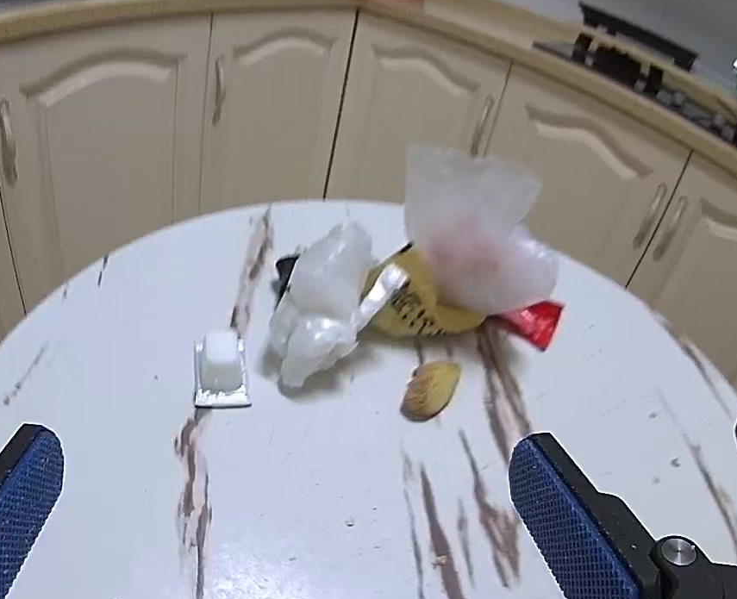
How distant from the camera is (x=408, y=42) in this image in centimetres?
122.6

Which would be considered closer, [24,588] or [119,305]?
[24,588]

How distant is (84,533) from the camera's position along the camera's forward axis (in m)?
0.224

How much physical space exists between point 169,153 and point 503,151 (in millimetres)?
742

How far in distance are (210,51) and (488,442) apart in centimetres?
98.1

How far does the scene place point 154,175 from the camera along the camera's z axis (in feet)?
3.507

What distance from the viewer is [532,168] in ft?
3.901

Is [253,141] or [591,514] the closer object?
[591,514]

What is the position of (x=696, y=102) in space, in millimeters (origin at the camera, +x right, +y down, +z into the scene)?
(832, -472, 1129)

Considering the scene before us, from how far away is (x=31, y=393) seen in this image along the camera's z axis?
27.7cm

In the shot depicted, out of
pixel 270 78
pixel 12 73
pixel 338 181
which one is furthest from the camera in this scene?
pixel 338 181

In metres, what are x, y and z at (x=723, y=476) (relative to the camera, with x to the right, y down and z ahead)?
(0.281, 0.134, 0.347)

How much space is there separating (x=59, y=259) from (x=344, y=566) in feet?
3.187

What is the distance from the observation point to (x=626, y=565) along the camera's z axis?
7.6cm

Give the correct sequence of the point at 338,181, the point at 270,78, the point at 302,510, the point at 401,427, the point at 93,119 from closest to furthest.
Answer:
the point at 302,510
the point at 401,427
the point at 93,119
the point at 270,78
the point at 338,181

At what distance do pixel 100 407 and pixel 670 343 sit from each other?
1.563 ft

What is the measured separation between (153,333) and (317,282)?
11.5 cm

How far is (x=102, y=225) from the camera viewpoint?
3.362 feet

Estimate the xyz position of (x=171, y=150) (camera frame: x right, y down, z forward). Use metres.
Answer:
(-0.404, -0.314, 1.069)

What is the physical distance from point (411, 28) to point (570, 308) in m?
0.981

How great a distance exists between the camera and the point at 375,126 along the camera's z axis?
138.5cm

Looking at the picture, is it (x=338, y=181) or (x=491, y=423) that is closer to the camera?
(x=491, y=423)

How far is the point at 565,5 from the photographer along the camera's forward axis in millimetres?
1432
